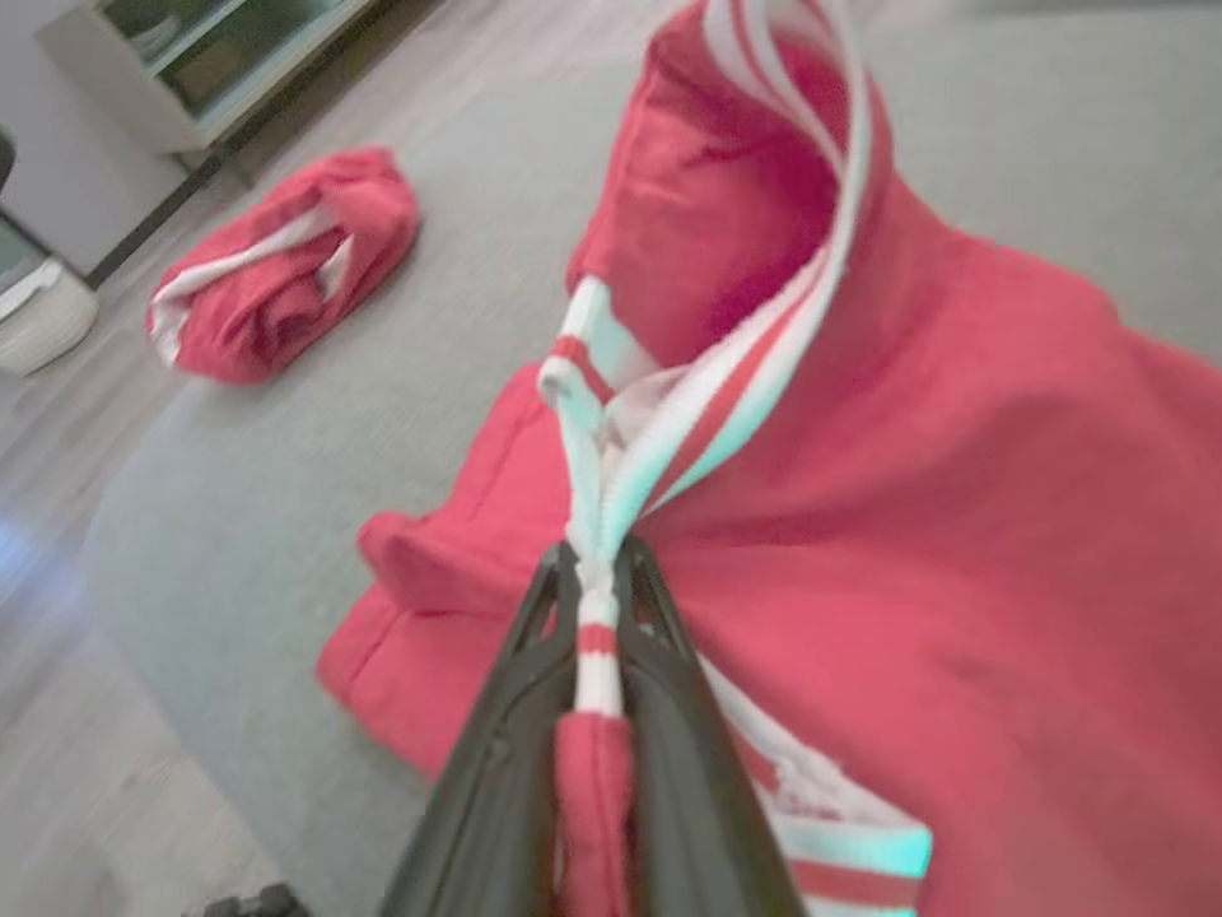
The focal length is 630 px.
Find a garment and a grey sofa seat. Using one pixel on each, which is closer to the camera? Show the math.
Garment: at (285, 269), depth ≈ 33.2 cm
Grey sofa seat: at (1162, 144), depth ≈ 20.3 cm
Compare the depths: 20.3 < 33.2
Closer to the camera: grey sofa seat
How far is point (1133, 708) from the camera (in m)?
0.113
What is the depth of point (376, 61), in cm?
190.0
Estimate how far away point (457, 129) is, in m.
0.456
